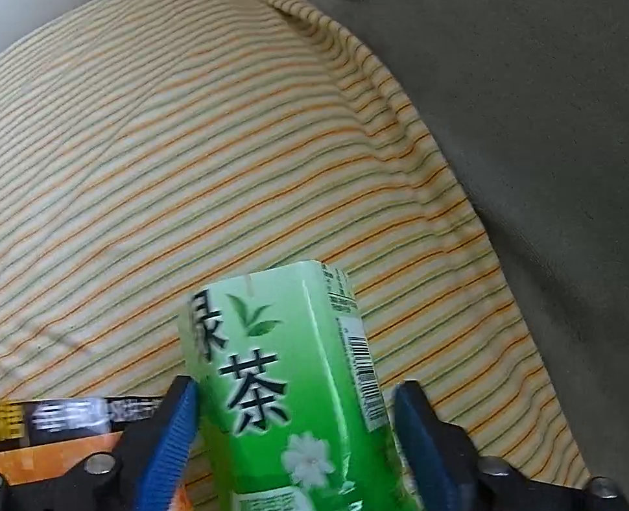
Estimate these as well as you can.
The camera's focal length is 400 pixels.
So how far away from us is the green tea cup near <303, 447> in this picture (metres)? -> 0.09
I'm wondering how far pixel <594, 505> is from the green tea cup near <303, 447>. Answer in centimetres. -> 7
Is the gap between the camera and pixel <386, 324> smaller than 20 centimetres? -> yes
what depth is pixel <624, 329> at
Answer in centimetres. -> 13
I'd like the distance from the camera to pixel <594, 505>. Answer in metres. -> 0.05
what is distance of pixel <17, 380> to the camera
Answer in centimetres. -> 14
